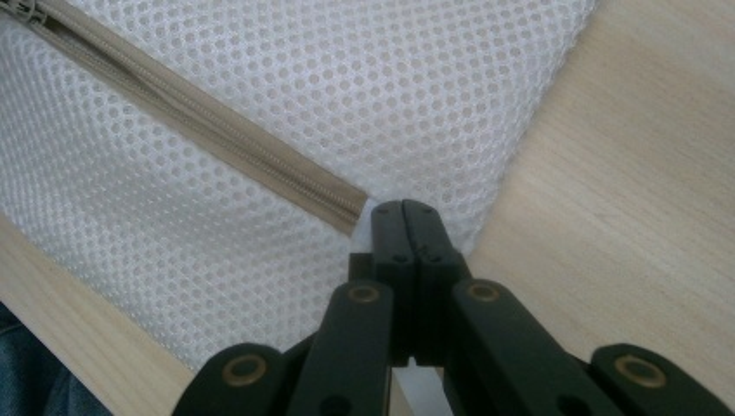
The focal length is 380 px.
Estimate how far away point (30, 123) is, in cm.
11.3
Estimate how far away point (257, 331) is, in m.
0.098
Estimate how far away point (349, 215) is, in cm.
9.7
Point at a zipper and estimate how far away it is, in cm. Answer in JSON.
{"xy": [200, 118], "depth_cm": 10.5}
